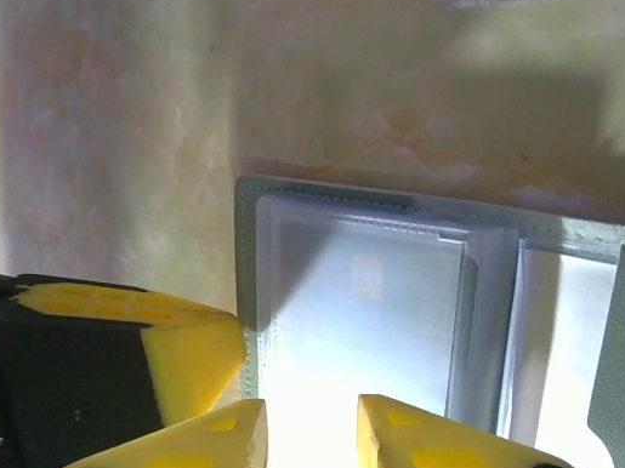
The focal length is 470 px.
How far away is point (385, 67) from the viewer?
11.6 centimetres

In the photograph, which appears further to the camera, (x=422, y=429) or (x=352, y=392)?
(x=352, y=392)

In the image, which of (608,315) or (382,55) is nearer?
(608,315)

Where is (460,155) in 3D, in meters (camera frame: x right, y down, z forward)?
(0.034, -0.018, 0.109)

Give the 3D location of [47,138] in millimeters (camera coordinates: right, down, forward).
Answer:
(-133, -48, 233)

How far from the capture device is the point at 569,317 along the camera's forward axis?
0.095 m

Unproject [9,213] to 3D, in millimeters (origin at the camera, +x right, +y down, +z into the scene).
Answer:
(-186, -12, 283)

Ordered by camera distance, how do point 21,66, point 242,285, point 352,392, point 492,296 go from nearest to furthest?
1. point 492,296
2. point 352,392
3. point 242,285
4. point 21,66

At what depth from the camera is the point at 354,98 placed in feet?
0.403

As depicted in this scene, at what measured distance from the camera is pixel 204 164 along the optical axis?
164mm

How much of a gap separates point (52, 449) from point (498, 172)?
0.121m

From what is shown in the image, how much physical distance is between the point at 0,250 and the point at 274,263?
0.259 metres

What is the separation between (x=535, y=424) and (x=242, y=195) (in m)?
0.104

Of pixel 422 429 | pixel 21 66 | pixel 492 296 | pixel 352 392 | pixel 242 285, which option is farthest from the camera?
pixel 21 66

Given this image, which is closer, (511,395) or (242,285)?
(511,395)

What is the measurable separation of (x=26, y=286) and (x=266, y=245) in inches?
2.81

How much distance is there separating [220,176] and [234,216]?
0.015m

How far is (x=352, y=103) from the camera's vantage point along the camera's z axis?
12.4 centimetres

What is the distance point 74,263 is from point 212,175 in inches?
4.89

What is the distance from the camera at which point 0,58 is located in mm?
249

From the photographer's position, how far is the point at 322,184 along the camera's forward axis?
0.441 feet

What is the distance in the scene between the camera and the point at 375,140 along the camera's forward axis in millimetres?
121

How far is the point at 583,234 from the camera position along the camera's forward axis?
0.092m
